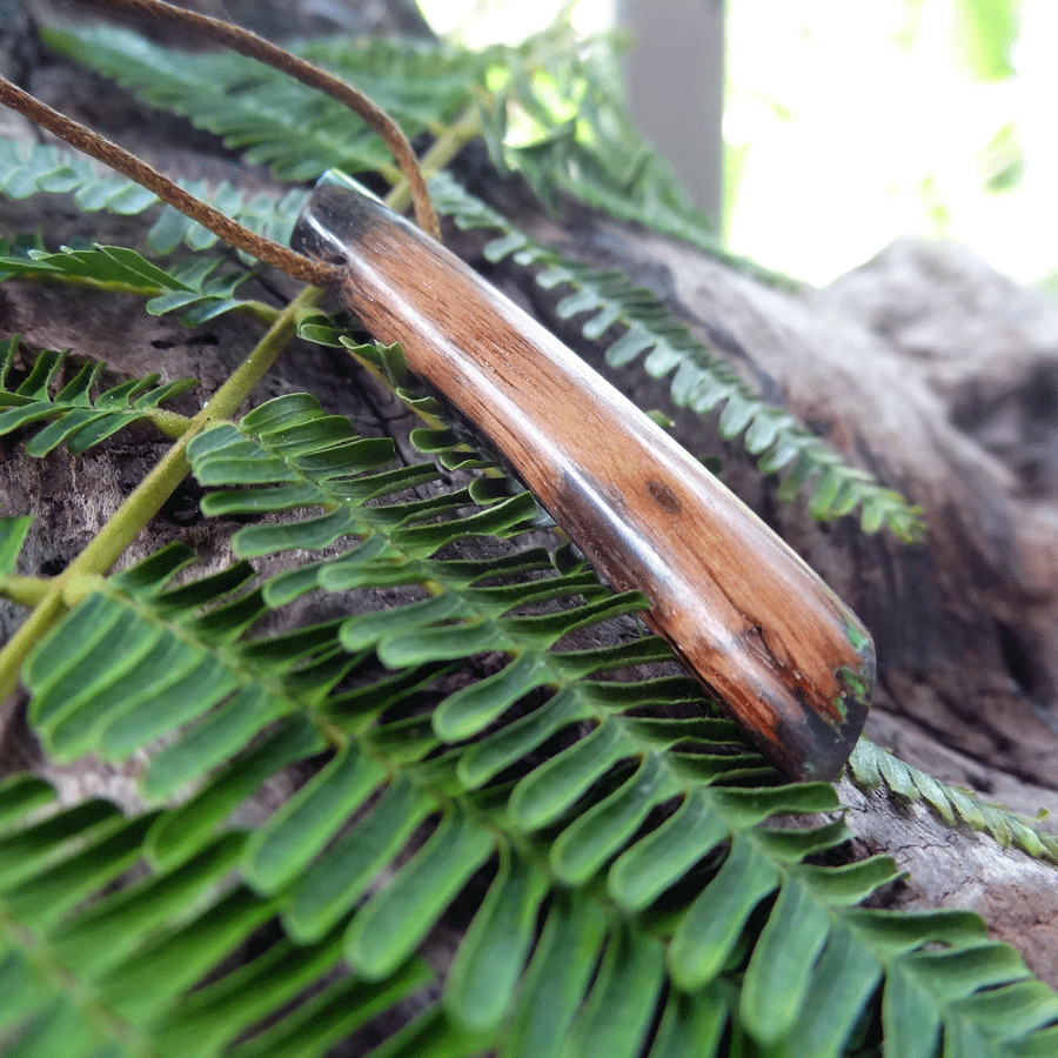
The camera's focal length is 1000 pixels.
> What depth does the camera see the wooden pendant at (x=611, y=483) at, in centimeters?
Close to 6.3 centimetres.
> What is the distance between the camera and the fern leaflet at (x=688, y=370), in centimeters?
8.8 centimetres, roughly.
